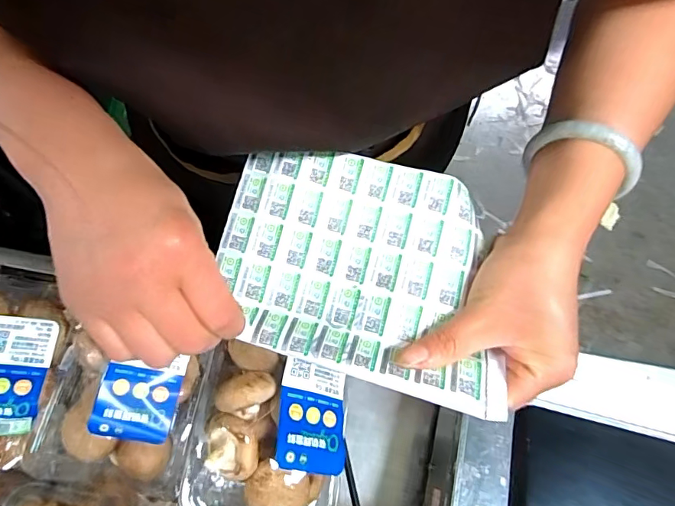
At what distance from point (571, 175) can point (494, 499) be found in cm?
25.3

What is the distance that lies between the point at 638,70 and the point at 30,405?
1.665 ft

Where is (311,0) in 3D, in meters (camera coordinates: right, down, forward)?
(-0.012, -0.113, 0.208)

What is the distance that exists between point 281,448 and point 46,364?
21.5 cm

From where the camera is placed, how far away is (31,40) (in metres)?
0.224

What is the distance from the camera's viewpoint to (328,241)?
1.006 feet

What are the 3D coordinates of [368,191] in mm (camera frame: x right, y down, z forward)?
(20, -41, 311)

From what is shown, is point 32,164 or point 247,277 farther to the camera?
point 247,277

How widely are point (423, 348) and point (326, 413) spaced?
0.458ft

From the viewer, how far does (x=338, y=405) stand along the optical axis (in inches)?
15.19

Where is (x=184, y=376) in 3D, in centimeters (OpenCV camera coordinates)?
(-12.9, 10.4, 39.0)

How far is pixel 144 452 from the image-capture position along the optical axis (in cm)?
37.2

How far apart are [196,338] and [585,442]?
1.067 ft

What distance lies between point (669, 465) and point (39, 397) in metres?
0.510

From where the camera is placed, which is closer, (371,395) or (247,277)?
(247,277)

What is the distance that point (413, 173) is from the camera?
0.310m

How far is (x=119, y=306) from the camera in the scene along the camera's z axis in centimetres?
22.4

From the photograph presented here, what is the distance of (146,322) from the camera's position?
9.01 inches

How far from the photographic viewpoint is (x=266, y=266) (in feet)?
1.002

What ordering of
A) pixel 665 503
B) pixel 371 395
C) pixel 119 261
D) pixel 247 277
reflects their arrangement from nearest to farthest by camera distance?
pixel 119 261, pixel 247 277, pixel 665 503, pixel 371 395

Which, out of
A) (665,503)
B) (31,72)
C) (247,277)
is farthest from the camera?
(665,503)

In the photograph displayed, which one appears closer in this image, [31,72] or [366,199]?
[31,72]

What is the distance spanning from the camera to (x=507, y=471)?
383mm
